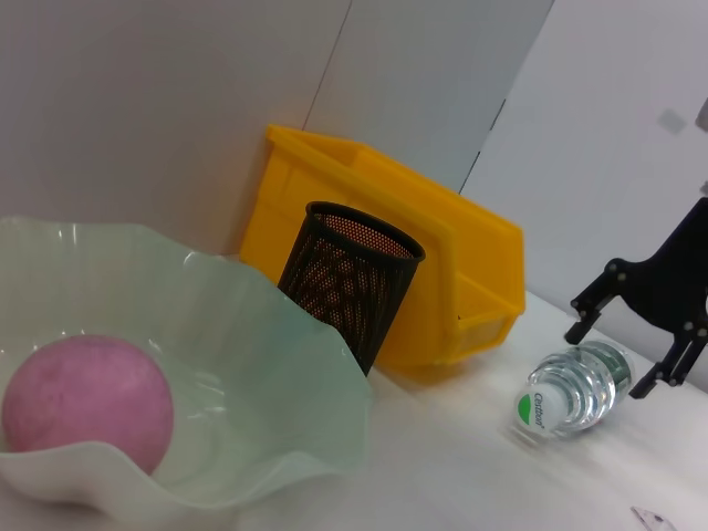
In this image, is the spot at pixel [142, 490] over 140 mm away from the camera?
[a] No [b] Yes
b
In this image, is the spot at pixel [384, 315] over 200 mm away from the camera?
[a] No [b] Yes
b
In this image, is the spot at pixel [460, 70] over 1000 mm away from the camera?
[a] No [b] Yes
a
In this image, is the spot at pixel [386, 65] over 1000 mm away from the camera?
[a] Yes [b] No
b
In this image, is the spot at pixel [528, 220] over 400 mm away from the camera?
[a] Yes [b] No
a
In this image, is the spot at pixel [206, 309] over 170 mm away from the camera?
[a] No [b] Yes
b
